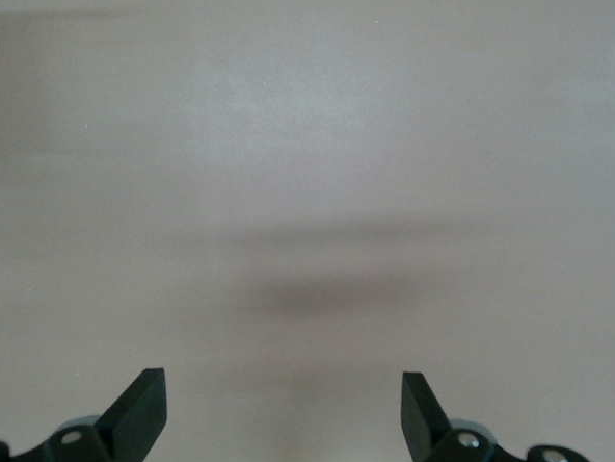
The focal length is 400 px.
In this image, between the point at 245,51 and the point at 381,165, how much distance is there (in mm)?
229

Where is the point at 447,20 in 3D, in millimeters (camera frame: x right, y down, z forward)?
(178, -267, 506)

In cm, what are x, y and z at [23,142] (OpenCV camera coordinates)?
(-37.7, -11.8, 53.6)

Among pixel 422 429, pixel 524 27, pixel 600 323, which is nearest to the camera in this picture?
pixel 422 429

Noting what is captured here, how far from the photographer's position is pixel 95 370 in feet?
1.93

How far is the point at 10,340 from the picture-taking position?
0.58m

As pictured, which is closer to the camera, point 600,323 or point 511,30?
point 511,30

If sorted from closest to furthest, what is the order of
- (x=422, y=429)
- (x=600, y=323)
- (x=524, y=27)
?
(x=422, y=429), (x=524, y=27), (x=600, y=323)

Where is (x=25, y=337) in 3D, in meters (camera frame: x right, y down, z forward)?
(-0.407, 0.154, 0.580)

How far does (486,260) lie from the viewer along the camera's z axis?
55.6cm

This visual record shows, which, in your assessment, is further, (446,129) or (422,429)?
(446,129)

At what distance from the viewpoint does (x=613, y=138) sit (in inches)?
20.75

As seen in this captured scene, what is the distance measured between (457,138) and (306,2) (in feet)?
0.85

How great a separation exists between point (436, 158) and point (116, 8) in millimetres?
452

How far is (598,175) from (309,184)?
0.39 meters

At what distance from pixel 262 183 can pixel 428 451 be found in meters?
0.46

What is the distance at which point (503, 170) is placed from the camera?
536mm

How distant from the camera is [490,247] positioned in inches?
21.77

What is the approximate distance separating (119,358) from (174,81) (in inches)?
15.60

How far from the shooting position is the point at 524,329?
572 mm

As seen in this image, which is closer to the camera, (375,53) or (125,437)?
(125,437)

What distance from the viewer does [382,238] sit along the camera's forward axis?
0.55 m

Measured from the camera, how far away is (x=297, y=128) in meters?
0.53
